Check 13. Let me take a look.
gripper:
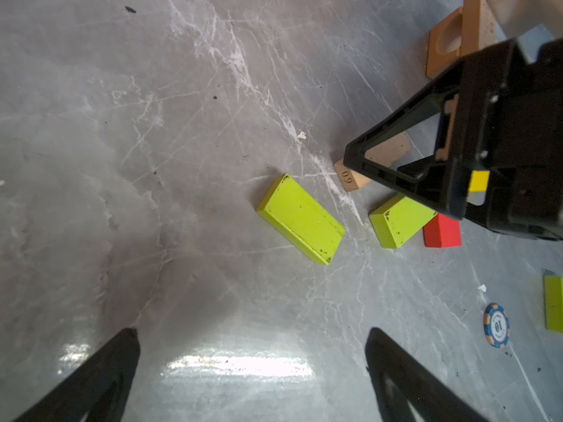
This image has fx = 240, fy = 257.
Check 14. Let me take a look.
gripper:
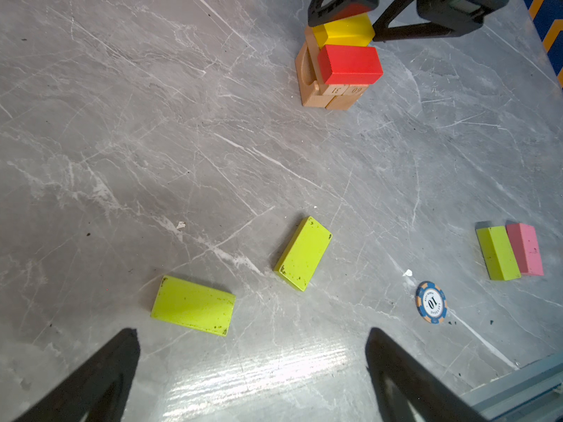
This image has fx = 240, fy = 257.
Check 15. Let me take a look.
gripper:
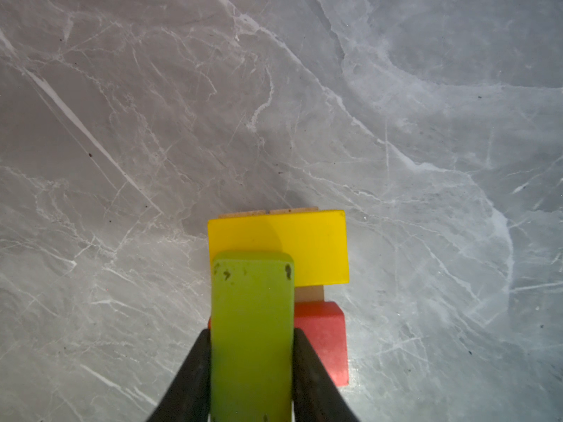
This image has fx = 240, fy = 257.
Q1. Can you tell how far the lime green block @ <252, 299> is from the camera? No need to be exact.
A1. 8 cm.

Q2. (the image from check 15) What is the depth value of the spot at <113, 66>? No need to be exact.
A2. 15 cm.

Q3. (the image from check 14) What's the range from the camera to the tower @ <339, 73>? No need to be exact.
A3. 23 cm.

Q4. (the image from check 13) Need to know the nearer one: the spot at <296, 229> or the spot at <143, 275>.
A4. The spot at <143, 275>.

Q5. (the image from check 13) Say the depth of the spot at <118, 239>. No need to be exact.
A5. 12 cm.

